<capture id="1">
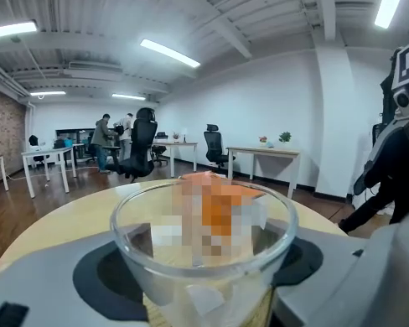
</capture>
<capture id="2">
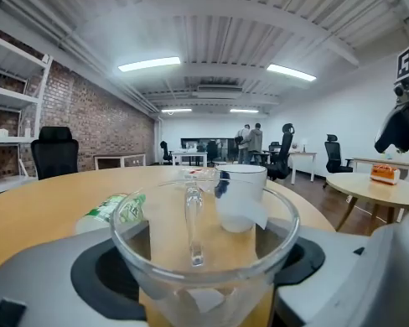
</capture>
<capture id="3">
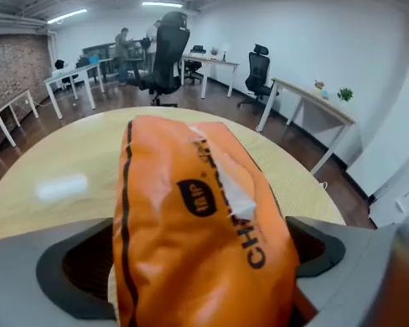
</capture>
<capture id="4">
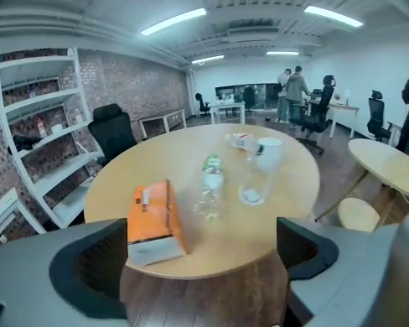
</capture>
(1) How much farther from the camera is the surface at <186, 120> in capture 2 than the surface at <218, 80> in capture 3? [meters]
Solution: 2.28 m
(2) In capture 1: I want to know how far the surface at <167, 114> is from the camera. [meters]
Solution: around 4.66 m
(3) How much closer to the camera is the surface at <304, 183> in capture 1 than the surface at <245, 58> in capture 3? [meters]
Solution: 0.36 m
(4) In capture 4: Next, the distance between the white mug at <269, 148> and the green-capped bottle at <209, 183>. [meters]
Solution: around 0.19 m
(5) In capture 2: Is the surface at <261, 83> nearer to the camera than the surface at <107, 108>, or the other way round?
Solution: the surface at <107, 108>
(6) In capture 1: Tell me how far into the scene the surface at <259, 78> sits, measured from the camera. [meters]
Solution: around 2.16 m
